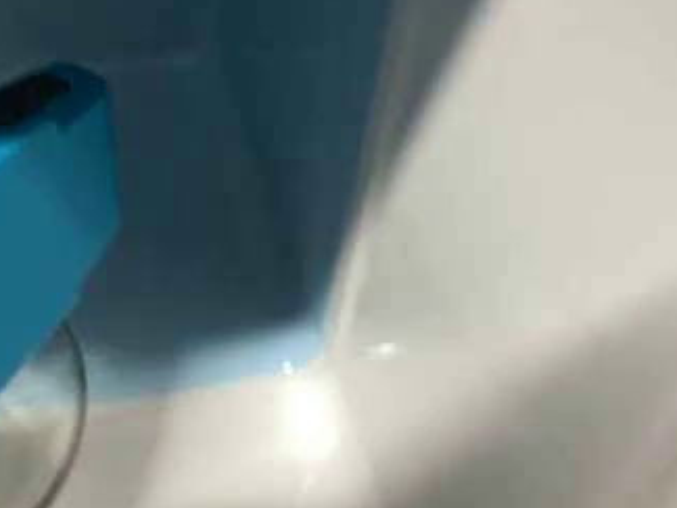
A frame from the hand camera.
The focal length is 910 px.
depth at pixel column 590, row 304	12 cm.
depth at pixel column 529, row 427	14 cm.
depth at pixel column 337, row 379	21 cm.
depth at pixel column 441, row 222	15 cm.
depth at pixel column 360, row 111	17 cm.
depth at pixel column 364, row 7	16 cm.
